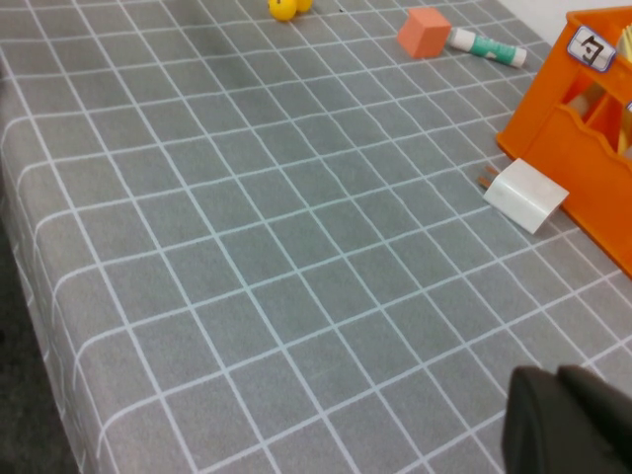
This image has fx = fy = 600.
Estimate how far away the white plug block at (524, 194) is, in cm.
47.5
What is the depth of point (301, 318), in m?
0.393
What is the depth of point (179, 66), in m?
0.530
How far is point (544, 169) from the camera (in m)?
0.535
